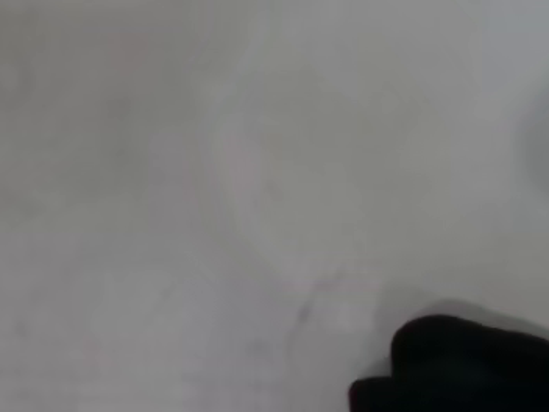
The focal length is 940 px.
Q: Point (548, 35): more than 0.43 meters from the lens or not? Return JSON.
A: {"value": false}
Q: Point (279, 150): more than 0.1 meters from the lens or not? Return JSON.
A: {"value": true}
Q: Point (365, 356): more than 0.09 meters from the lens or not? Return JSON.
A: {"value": true}
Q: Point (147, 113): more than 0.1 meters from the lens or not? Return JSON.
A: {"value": true}
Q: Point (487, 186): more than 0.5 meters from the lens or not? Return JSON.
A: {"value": false}
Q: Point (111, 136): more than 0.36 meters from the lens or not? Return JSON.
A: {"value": false}
